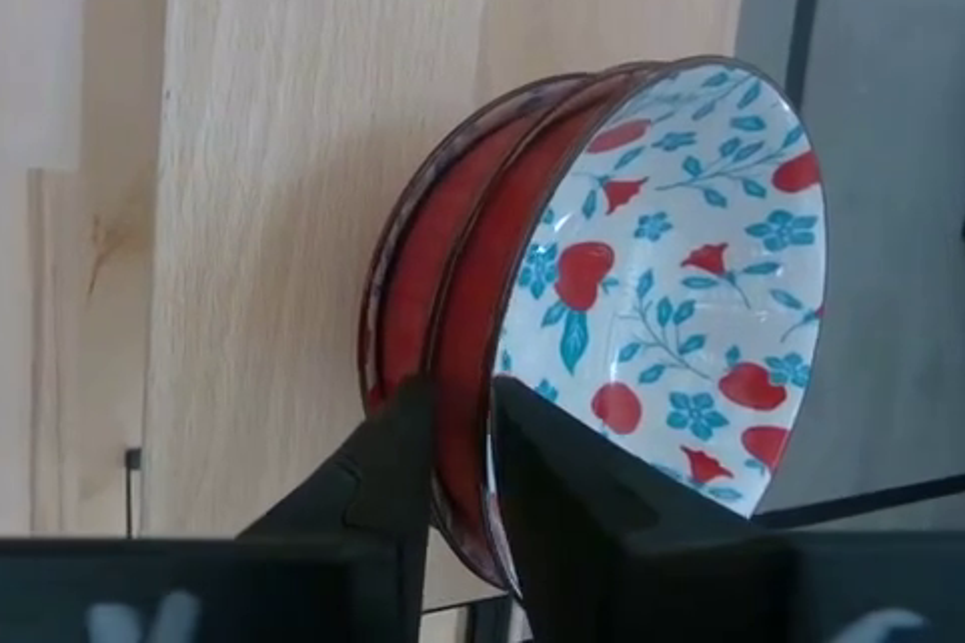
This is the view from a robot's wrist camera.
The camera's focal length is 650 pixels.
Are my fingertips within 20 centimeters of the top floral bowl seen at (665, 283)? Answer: yes
